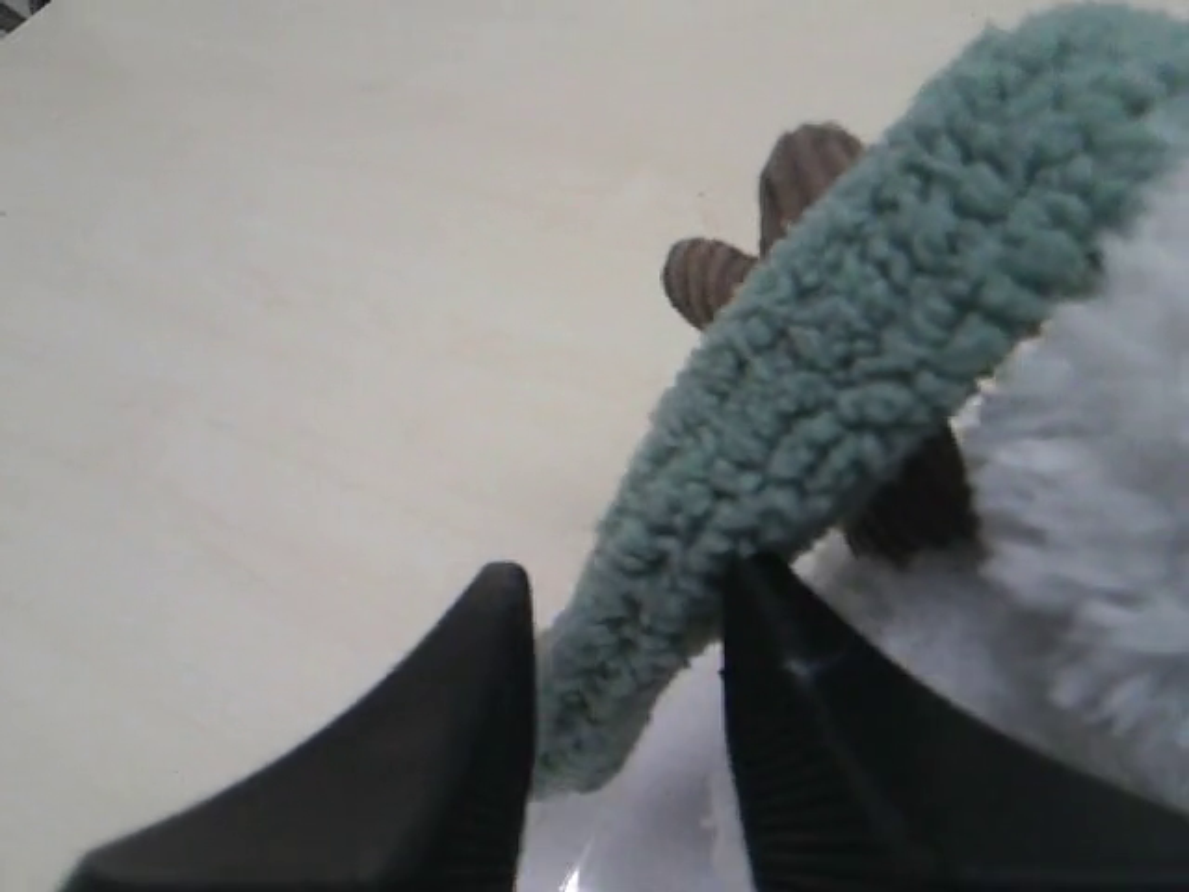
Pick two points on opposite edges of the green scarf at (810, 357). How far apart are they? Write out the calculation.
Real size ≈ 2.4 cm
Endpoints: (740, 291), (911, 453)
Apparent size = sqrt((911 - 740)^2 + (453 - 291)^2) = 236 px
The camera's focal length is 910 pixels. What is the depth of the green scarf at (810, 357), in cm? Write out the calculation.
Depth = focal length * real size / apparent size = 910 * 2.4 / 236 = 9.3 cm
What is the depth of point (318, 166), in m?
0.366
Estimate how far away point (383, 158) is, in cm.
36.2
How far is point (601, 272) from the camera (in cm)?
30.6
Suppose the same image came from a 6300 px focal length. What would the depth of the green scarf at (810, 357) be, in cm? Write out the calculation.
Depth = focal length * real size / apparent size = 6300 * 2.4 / 236 = 64.1 cm
